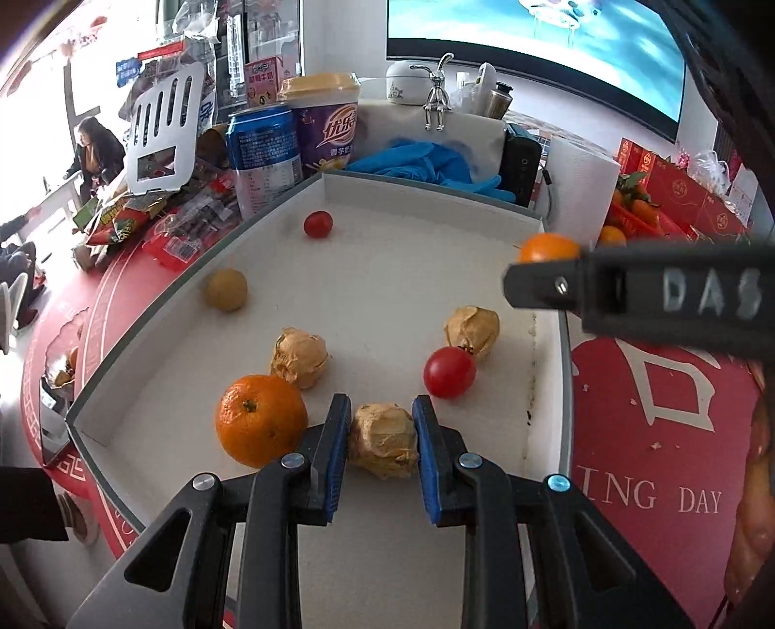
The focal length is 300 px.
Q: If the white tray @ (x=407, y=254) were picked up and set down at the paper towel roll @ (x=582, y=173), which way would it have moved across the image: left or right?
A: right
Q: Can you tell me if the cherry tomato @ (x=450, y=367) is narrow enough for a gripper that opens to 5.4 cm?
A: yes
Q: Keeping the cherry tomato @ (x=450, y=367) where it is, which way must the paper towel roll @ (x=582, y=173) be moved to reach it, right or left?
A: left
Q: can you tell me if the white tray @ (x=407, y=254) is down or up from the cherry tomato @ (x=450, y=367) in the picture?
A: up
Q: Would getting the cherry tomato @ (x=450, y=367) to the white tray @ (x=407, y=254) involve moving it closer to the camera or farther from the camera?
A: farther
